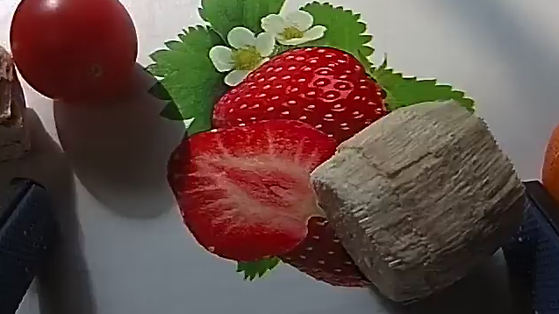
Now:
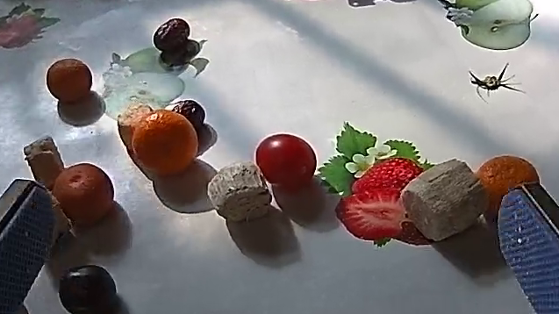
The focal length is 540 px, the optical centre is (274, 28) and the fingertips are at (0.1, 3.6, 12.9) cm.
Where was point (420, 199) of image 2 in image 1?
[361, 223]
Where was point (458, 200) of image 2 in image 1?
[457, 236]
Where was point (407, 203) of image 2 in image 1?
[329, 204]
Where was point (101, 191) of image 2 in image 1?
out of view
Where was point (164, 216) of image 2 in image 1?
out of view
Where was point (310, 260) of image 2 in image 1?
[95, 286]
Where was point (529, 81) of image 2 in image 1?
out of view
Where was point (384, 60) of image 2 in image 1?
out of view
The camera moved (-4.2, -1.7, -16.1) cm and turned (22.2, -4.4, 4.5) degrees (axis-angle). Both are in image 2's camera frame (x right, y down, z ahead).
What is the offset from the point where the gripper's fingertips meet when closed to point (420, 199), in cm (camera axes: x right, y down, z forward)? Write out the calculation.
In image 1: (361, 223)
Lens distortion: noticeable, but triangulation still works here
Without the rotation = (361, 223) rotated by (-22.2, 4.4, -4.5) degrees = (463, 510)
Shift in y = 510 - 199 = 311 px
Pixels from centre = 510 - 28 = 482 px
Depth = (focal length * move down - pixels from centre * move ahead) / shift = (540 * (-1.7) - 482 * (-16.1)) / 311 = (-918 - (-7760.2)) / 311 = 6842.2 / 311 = 22.0 cm
Right of the camera ~ 6.3 cm
Down from the camera ~ 7.4 cm
From the fingertips = (right, down, depth) - fingertips = (6.3, 7.4, 22.0) - (0.1, 3.6, 12.9) = (6.2, 3.8, 9.1) cm
Would closing now pinch that exact spot? no
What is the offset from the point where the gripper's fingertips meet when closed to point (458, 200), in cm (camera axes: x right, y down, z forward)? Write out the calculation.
In image 1: (457, 236)
Lens distortion: noticeable, but triangulation still works here
Without the rotation = (457, 236) rotated by (-22.2, 4.4, -4.5) degrees = (596, 527)
Shift in y = 527 - 200 = 327 px
Pixels from centre = 527 - 28 = 499 px
Depth = (focal length * move down - pixels from centre * move ahead) / shift = (540 * (-1.7) - 499 * (-16.1)) / 327 = (-918 - (-8033.9)) / 327 = 7115.9 / 327 = 21.8 cm
Right of the camera ~ 8.0 cm
Down from the camera ~ 7.5 cm
From the fingertips = (right, down, depth) - fingertips = (8.0, 7.5, 21.8) - (0.1, 3.6, 12.9) = (7.9, 3.9, 8.9) cm
Would closing now pinch that exact spot? no
